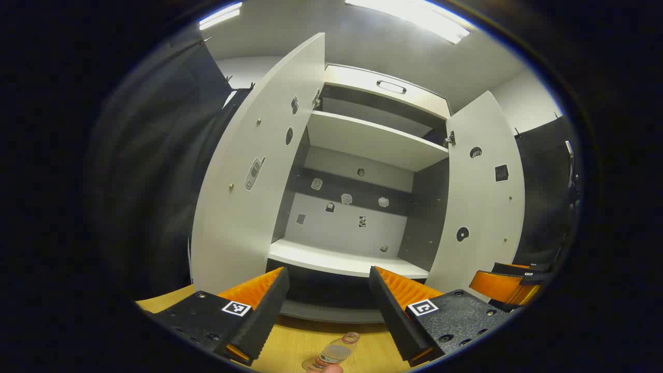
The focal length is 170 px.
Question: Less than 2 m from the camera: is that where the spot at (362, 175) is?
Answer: Yes.

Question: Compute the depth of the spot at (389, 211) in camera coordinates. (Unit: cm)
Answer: 65.7 cm.

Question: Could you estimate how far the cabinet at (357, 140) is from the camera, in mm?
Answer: 554 mm.

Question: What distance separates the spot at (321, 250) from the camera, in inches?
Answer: 21.3 in.

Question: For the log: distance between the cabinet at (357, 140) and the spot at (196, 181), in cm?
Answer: 81.2 cm.

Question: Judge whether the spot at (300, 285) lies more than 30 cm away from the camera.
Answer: Yes.

